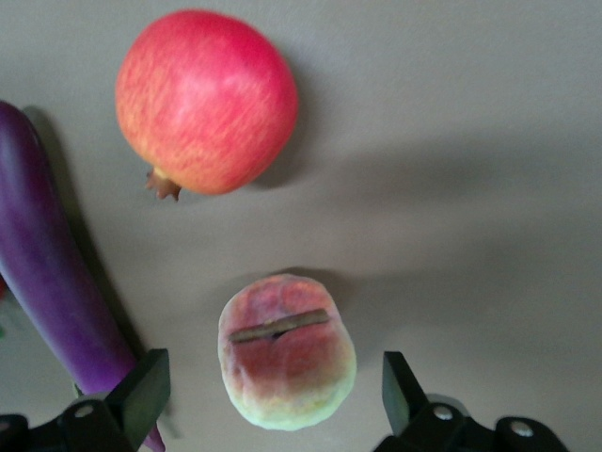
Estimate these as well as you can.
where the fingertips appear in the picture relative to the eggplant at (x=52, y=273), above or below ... below
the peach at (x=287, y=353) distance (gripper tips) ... 0.7 cm
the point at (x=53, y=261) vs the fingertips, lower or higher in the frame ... higher
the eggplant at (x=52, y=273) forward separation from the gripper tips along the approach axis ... 4.8 cm
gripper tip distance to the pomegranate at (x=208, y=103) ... 11.2 cm
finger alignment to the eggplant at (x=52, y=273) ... 13.3 cm to the left, then 2.8 cm up
